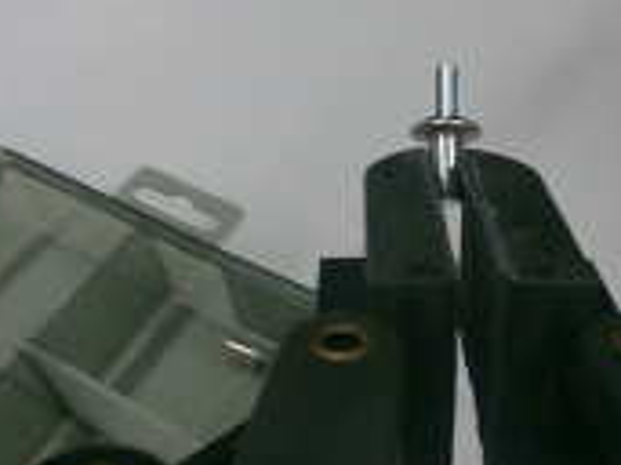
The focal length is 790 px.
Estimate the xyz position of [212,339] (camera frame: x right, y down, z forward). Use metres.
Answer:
(-0.030, 0.033, 0.255)

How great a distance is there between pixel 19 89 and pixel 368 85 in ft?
0.492

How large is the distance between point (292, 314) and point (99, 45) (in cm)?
19.6

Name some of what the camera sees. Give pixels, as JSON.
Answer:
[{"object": "small silver screw", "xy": [448, 114]}]

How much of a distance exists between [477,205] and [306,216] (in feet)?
0.644

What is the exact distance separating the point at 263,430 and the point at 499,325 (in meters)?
0.028

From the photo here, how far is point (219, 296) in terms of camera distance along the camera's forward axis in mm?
244

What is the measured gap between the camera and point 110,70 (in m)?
0.348

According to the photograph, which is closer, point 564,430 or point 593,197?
point 564,430

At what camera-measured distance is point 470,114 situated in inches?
12.30

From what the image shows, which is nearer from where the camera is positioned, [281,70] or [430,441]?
[430,441]

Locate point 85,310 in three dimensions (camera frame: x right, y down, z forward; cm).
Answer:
(-6.6, 2.2, 24.2)

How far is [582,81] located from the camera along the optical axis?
31.6cm

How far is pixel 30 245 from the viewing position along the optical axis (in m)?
0.285

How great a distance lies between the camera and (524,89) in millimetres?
318

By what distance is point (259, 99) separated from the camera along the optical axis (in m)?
0.329

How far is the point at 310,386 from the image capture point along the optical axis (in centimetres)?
6.7

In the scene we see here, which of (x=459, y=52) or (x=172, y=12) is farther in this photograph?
(x=172, y=12)
